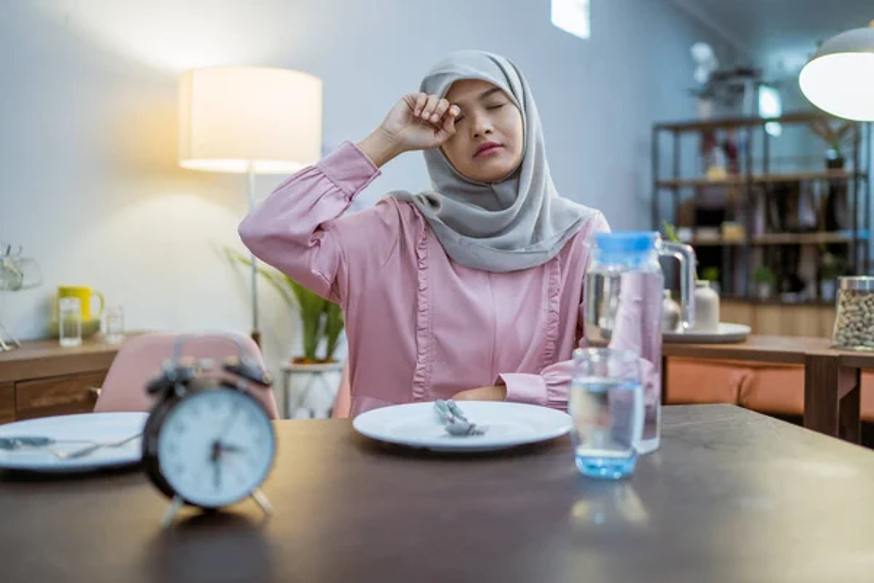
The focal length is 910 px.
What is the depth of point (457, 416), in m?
1.023
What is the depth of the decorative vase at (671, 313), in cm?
246.9
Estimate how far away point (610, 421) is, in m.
0.845
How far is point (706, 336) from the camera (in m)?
2.504
